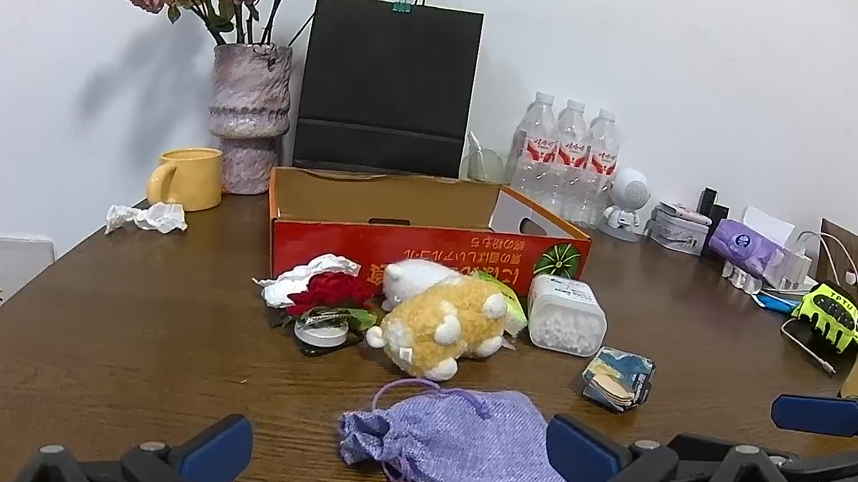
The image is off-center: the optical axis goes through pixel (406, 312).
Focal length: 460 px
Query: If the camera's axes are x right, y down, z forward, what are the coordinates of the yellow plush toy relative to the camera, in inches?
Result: (1.7, 0.3, 13.1)
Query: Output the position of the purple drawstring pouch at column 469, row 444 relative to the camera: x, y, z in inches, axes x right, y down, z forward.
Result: (1.6, 3.2, 10.1)
